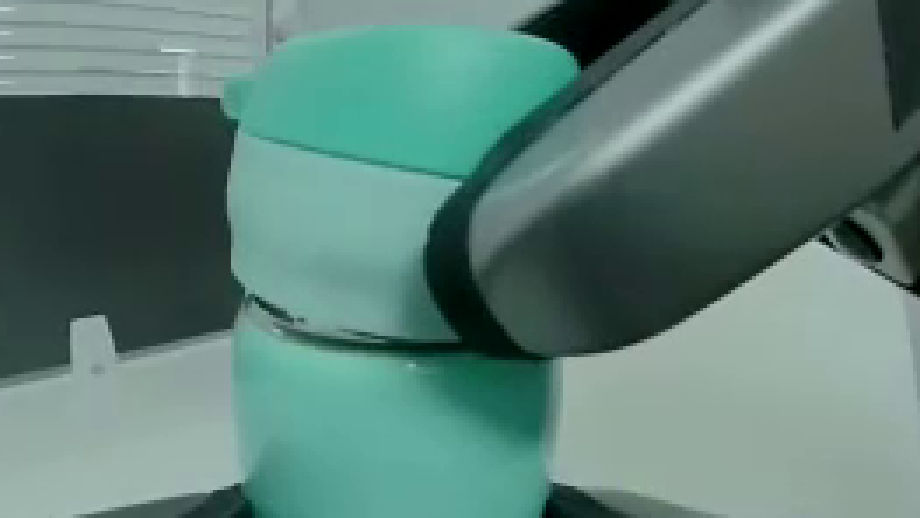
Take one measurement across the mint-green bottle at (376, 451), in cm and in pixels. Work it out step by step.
True size ≈ 5.0 cm
Endpoints: (243, 443), (547, 462)
Size in pixels = √((547 − 243)² + (462 − 443)²) = 305 px
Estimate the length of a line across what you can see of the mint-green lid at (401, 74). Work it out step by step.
True size ≈ 1.8 cm
Endpoints: (387, 162), (410, 24)
Size in pixels = √((410 − 387)² + (162 − 24)²) = 140 px
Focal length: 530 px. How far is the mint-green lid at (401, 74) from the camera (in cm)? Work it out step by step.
Depth = focal length × true size ÷ size in pixels = 530 × 1.8 ÷ 140 = 6.8 cm
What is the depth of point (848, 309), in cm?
51.4
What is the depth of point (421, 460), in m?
0.072
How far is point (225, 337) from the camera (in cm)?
54.3
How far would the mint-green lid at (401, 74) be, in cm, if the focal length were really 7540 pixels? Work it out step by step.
Depth = focal length × true size ÷ size in pixels = 7540 × 1.8 ÷ 140 = 96.9 cm
